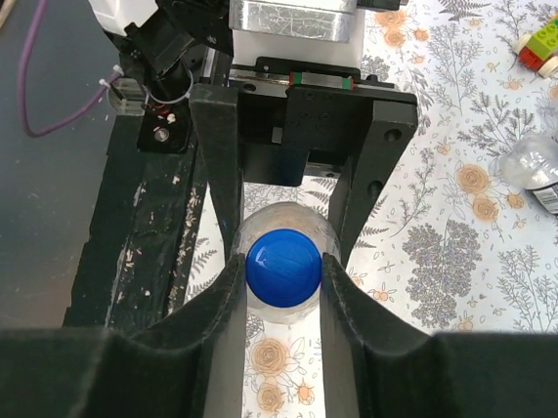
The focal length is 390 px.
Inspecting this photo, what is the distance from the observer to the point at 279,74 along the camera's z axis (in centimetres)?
18.3

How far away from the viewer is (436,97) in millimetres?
516

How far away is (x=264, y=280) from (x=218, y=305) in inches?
1.95

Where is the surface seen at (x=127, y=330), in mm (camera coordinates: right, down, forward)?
(-178, 143, 452)

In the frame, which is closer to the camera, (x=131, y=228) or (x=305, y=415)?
(x=305, y=415)

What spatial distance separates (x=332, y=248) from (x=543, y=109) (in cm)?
46.8

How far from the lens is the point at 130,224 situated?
496 millimetres

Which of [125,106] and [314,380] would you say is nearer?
[314,380]

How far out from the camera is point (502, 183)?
465 millimetres

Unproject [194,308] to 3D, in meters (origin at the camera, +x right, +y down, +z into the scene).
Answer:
(-0.020, 0.024, 0.092)

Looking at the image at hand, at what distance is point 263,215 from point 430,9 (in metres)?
0.533

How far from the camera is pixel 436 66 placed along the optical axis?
0.532 metres

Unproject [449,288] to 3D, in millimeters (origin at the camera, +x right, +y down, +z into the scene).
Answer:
(194, 91, 429)

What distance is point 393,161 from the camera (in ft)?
0.614

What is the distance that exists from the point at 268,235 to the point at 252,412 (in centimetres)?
33.3

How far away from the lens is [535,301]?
0.415m

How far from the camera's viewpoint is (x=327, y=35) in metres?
0.126

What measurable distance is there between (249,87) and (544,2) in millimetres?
602

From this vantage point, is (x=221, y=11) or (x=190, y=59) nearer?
(x=221, y=11)

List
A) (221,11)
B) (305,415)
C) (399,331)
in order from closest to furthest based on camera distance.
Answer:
(399,331)
(221,11)
(305,415)

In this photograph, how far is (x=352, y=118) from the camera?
18.9 cm

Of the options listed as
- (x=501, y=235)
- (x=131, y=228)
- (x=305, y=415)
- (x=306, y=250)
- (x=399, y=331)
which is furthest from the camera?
(x=131, y=228)

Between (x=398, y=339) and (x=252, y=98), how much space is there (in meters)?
0.150
